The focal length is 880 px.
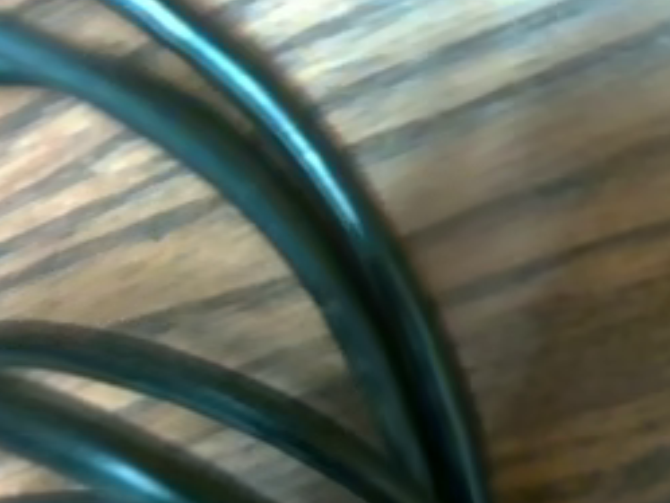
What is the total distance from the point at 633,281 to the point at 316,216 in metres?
0.033

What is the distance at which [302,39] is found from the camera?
90mm

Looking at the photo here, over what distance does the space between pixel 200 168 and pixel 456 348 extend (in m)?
0.032

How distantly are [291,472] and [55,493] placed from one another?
0.027m

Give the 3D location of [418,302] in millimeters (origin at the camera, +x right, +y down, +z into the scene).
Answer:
(9, 5, 88)

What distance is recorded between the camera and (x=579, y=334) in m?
0.085

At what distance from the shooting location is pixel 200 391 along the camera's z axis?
96 mm

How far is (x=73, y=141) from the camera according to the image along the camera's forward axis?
10.1 cm

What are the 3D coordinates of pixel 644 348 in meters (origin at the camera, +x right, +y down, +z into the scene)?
(0.031, 0.010, 0.083)

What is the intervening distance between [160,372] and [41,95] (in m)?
0.032

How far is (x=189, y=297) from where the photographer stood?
0.100m

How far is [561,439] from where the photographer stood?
0.287 ft

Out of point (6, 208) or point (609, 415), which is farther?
point (6, 208)

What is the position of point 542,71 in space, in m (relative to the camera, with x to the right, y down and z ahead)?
(0.020, -0.017, 0.082)

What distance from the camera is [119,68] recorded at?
9.7cm

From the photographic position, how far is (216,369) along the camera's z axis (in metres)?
0.097

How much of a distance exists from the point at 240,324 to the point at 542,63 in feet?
0.139

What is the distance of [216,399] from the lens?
0.095 m
